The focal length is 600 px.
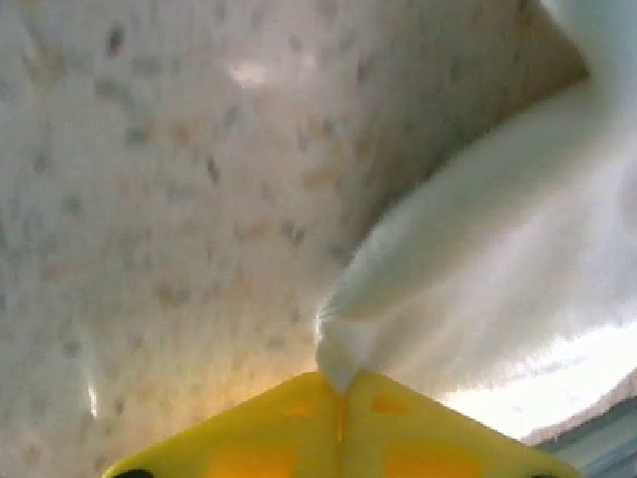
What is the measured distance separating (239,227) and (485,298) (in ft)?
0.166

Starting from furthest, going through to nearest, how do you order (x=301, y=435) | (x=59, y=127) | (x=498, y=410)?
(x=498, y=410) > (x=301, y=435) > (x=59, y=127)

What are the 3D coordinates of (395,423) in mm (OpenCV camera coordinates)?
(10, 23, 76)

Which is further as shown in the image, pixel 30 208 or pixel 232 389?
pixel 232 389

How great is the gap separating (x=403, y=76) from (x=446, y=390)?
2.63 inches

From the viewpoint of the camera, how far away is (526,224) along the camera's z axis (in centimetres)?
9.3

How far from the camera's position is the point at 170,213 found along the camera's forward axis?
2.56 inches

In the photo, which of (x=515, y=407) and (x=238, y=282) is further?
(x=515, y=407)

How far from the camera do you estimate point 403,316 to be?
0.093m

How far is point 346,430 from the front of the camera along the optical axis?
0.074 metres

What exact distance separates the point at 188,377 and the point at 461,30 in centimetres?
5.7

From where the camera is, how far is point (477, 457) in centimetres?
6.9

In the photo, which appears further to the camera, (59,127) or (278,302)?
(278,302)

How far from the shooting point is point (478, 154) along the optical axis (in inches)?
3.32

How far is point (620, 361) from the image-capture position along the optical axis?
0.145 metres

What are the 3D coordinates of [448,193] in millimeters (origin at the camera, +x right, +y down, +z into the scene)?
(18, -7, 85)

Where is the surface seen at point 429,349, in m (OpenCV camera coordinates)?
(0.019, 0.018, 0.103)

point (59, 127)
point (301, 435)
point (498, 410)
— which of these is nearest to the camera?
point (59, 127)

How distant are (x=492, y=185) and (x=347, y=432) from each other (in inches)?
1.54

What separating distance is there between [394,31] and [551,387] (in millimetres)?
99

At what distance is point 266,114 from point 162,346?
0.033 m

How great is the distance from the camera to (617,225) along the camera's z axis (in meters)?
0.111

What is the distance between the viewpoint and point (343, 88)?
0.214 feet
